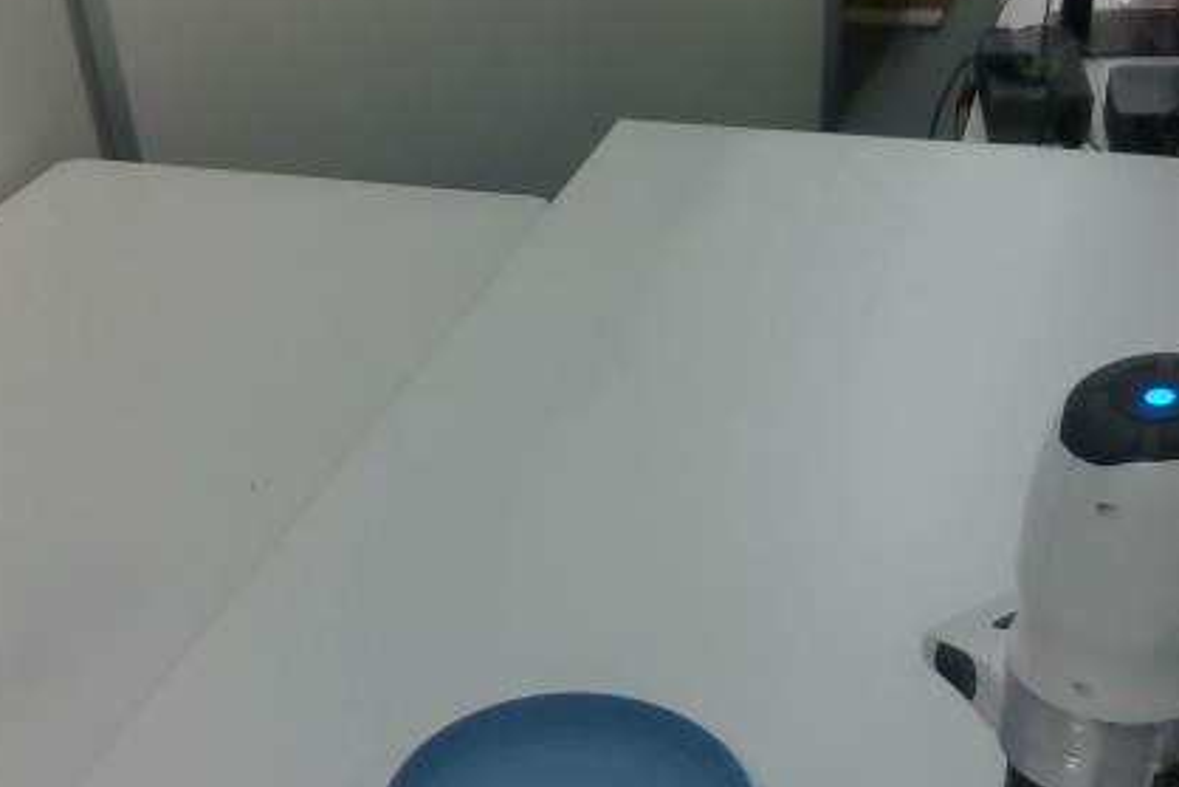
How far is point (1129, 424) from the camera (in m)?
0.648
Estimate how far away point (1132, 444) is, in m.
0.642
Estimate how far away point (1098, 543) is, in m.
0.656
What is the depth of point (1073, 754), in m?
0.718
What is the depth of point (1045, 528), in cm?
67.7
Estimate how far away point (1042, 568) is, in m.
0.685
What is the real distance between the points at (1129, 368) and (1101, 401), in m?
0.024
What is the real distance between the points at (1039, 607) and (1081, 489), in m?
0.062
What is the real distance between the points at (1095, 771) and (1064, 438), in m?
0.148
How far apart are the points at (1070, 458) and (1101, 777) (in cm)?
14.6
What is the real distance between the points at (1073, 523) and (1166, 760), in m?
0.123
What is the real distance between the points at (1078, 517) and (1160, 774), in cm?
13.2
